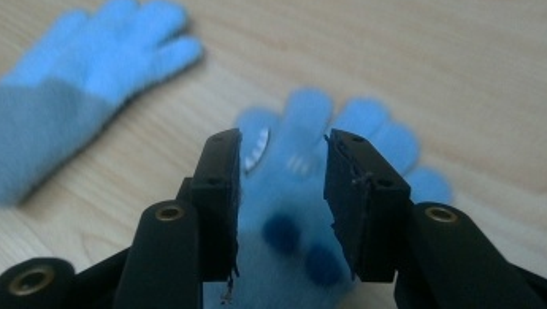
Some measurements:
- lens-to-surface at x=302, y=24 distance (millimetres): 186
- depth at the surface at x=501, y=141 (millimetres): 155
- closest between the surface at x=129, y=213 and the surface at x=260, y=78: surface at x=129, y=213
- closer: the surface at x=476, y=208 or the surface at x=374, y=81: surface at x=476, y=208
- the surface at x=436, y=125 range from camera (millimetres): 158
